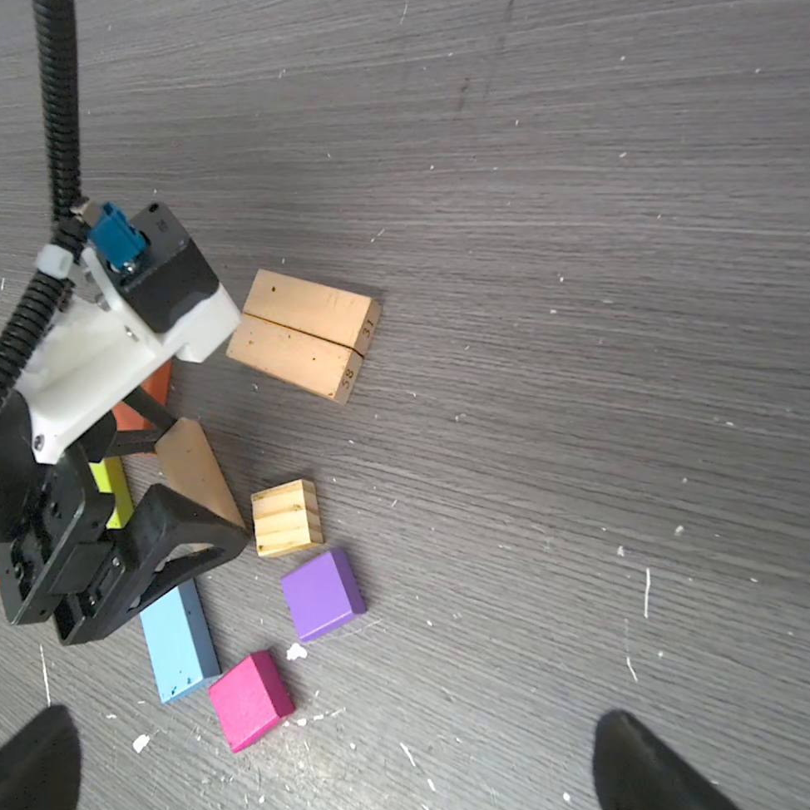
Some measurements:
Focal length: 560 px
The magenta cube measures 0.034m across.
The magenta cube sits 0.254m from the camera.
